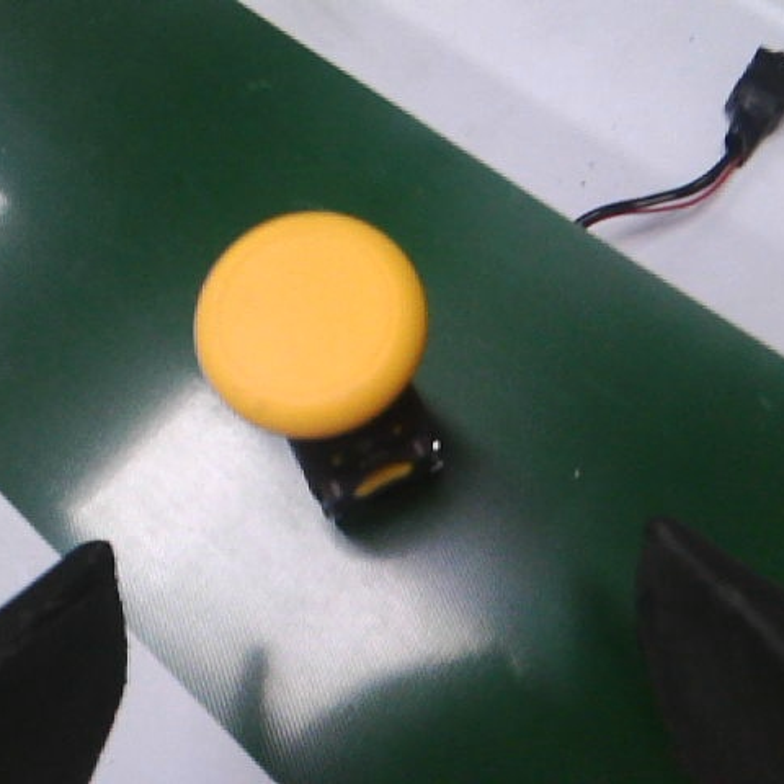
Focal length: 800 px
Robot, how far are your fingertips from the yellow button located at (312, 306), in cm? Approximately 4.6 centimetres.
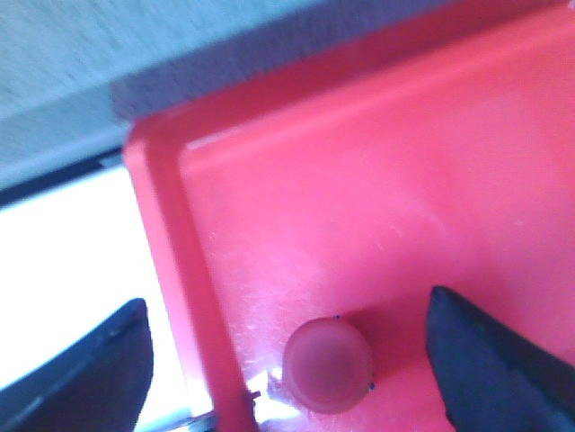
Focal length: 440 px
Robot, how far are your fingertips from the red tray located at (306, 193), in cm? Approximately 17.2 centimetres.
